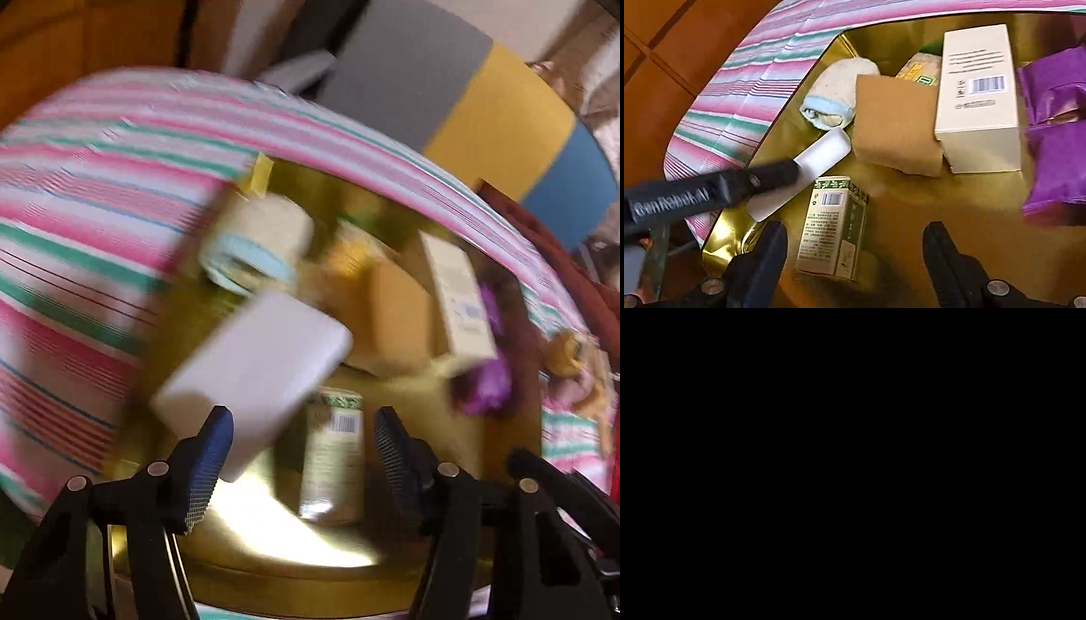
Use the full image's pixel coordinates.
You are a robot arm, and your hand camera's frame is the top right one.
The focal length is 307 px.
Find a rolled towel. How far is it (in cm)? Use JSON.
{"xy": [833, 97], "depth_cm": 26.9}
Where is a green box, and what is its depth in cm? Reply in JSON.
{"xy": [830, 229], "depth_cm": 19.7}
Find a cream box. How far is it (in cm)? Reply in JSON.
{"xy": [980, 107], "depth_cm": 16.6}
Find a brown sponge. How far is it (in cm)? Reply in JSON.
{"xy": [895, 127], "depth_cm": 19.8}
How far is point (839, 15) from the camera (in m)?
0.46
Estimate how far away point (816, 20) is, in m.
0.50
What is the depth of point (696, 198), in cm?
11.5
